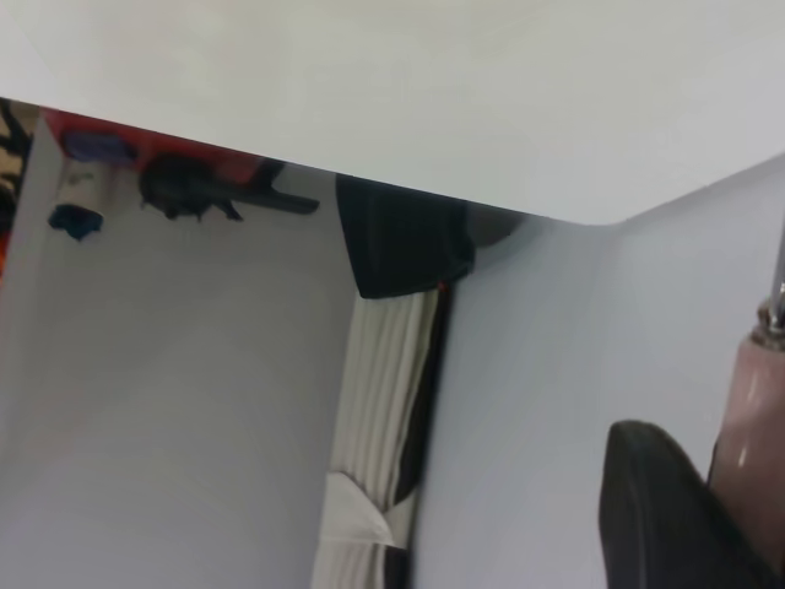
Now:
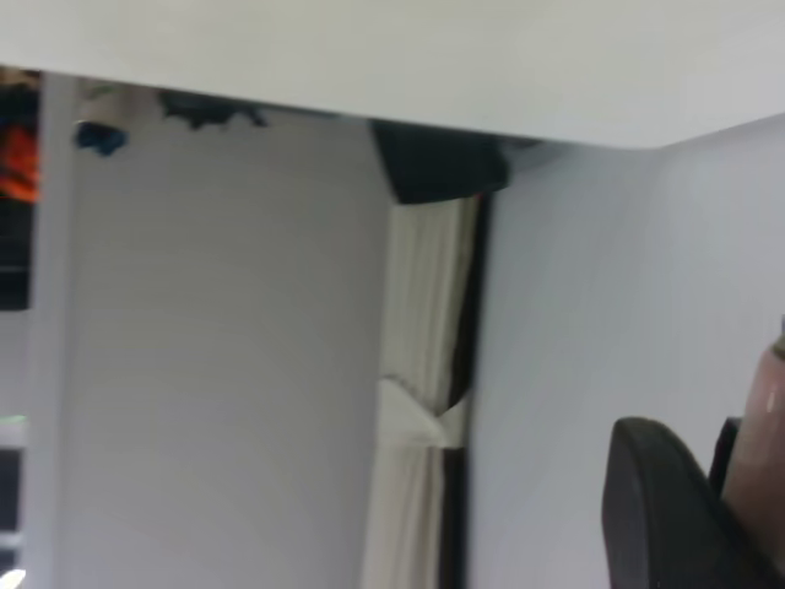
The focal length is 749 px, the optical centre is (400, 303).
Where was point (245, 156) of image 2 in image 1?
[216, 246]
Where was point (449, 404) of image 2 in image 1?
[396, 500]
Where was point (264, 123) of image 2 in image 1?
[240, 217]
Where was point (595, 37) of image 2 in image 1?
[562, 75]
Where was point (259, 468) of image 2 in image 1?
[191, 566]
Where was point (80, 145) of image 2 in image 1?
[53, 227]
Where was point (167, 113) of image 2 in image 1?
[145, 201]
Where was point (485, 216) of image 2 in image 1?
[444, 313]
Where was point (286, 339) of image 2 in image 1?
[235, 429]
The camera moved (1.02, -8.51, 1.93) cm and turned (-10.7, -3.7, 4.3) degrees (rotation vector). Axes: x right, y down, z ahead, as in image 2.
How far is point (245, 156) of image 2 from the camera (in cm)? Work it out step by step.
Same point in image 1: (216, 246)
Lens distortion: small
Corrected for the turn = (216, 246) rotated by (10.7, 3.7, -4.3) degrees = (253, 116)
Parallax in y = 116 - 156 = -40 px
Pixels from centre = 116 - 303 = -187 px
Depth = (focal length · move down - pixels from centre · move ahead) / parallax = (749 · (-8.51) - (-187) · 1.93) / (-40) = (-6373.99 - (-360.91)) / (-40) = -6013.08 / (-40) = 150.3 cm
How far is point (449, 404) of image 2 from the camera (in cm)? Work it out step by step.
Same point in image 1: (396, 500)
Lens distortion: small
Corrected for the turn = (396, 500) rotated by (10.7, 3.7, -4.3) degrees = (453, 354)
Parallax in y = 354 - 404 = -50 px
Pixels from centre = 354 - 303 = 51 px
Depth = (focal length · move down - pixels from centre · move ahead) / parallax = (749 · (-8.51) - 51 · 1.93) / (-50) = (-6373.99 - 98.43) / (-50) = -6472.42 / (-50) = 129.4 cm
